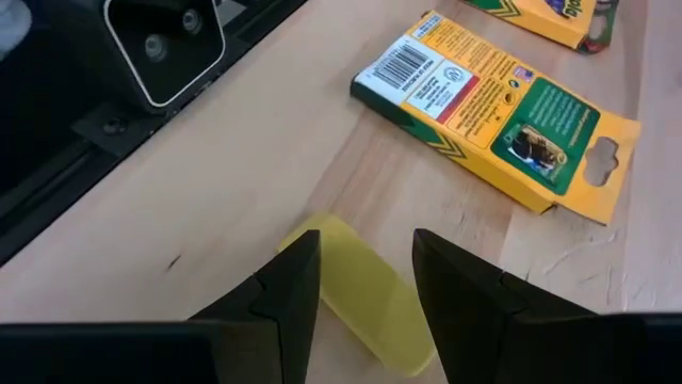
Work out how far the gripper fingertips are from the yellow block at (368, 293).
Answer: 1.5 cm.
